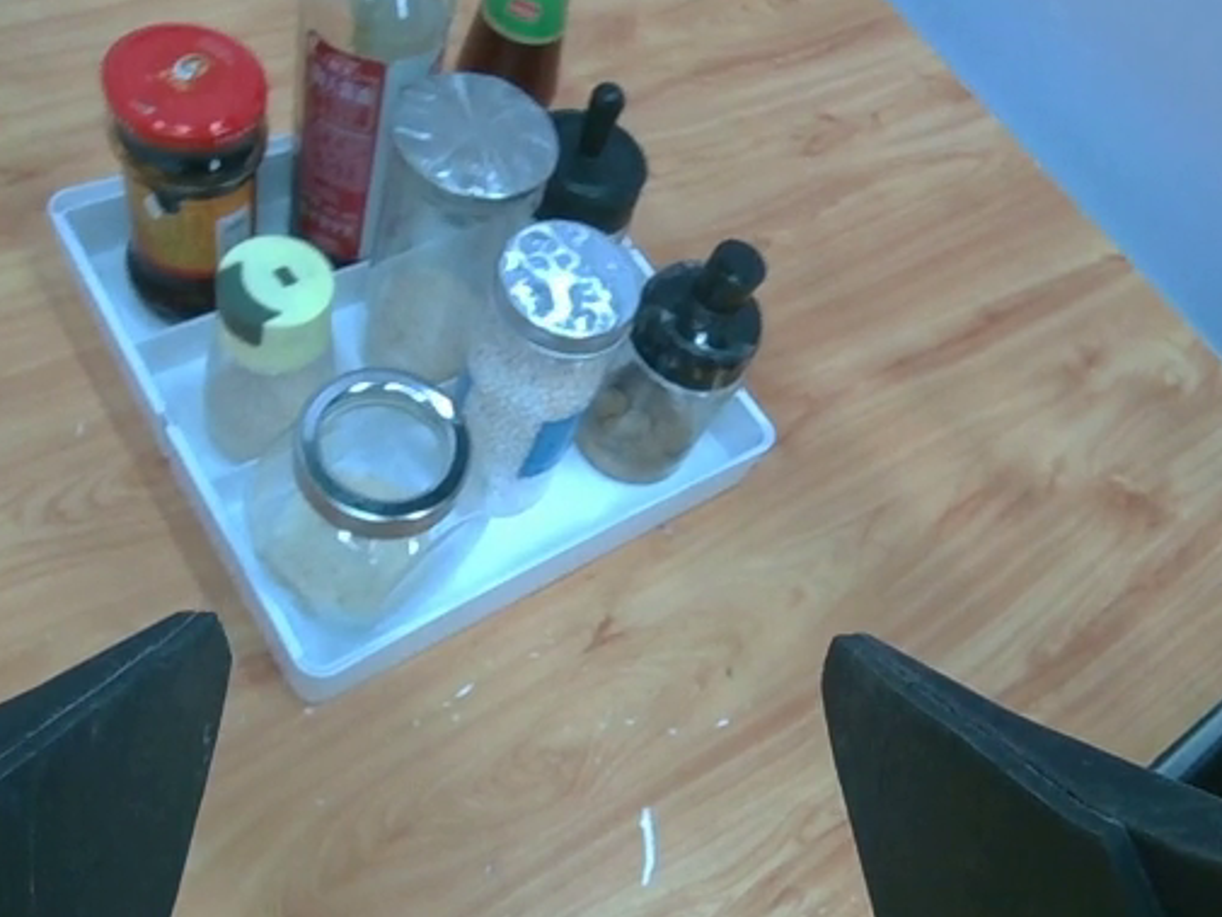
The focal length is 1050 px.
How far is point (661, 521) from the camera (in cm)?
53.6
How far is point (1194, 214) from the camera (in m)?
0.758
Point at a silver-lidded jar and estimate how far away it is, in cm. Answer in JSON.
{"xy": [359, 482], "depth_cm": 39.6}
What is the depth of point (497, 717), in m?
0.477
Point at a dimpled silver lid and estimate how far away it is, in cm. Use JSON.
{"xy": [567, 269], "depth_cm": 40.4}
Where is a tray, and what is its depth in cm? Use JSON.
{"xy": [594, 511], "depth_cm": 53.5}
